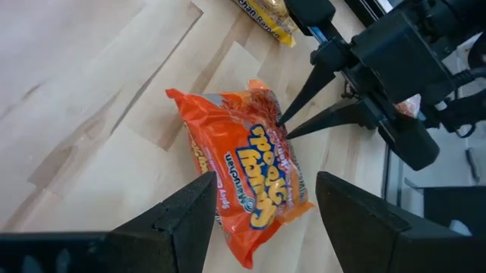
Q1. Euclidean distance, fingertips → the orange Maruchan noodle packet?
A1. 3.8 inches

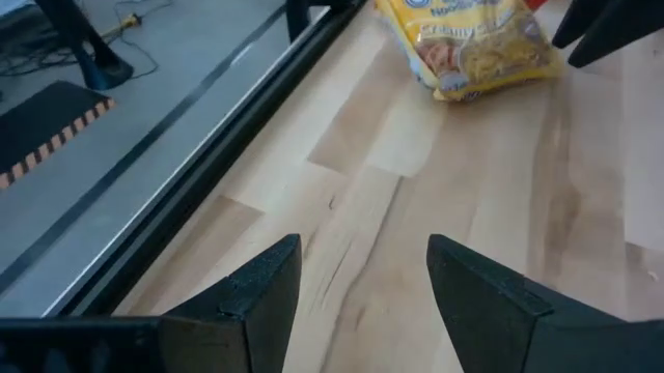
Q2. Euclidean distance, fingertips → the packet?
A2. 9.3 inches

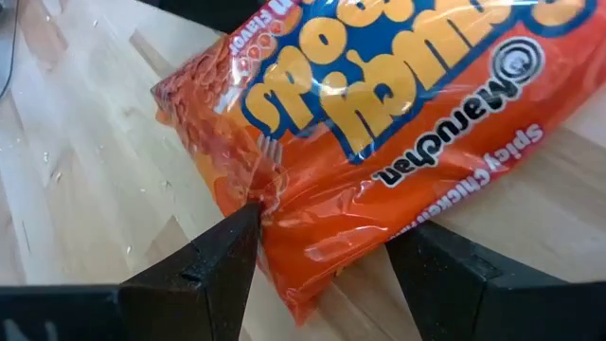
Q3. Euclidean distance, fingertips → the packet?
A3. 1.7 inches

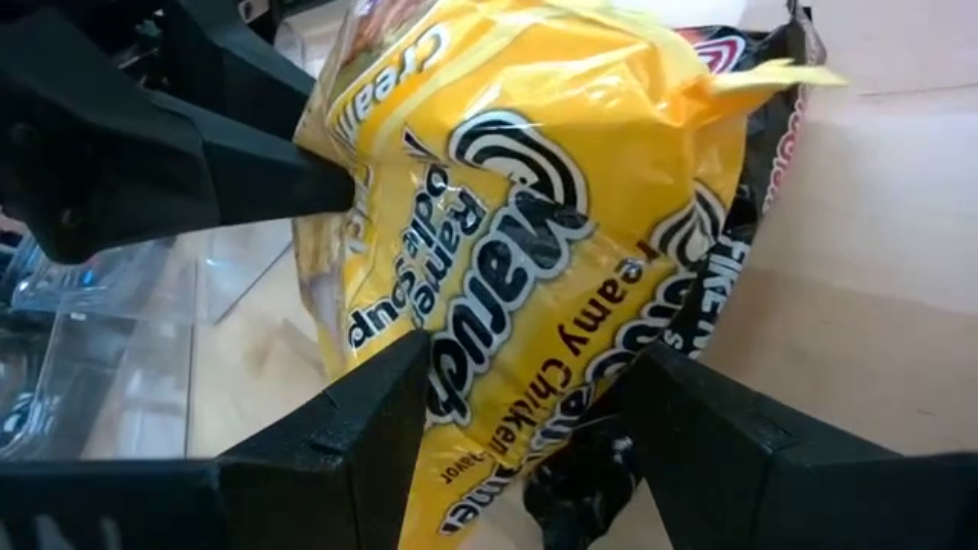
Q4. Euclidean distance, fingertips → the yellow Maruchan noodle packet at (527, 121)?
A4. 2.1 inches

